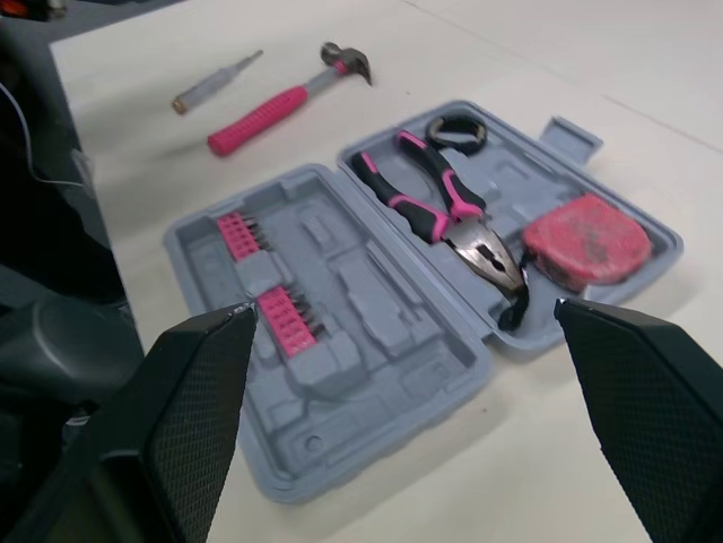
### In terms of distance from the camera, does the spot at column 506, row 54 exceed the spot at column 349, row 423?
yep

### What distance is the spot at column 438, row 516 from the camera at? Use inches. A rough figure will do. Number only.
7

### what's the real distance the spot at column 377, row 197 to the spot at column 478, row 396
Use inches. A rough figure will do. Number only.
6

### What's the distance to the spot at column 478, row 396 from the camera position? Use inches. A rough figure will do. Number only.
8

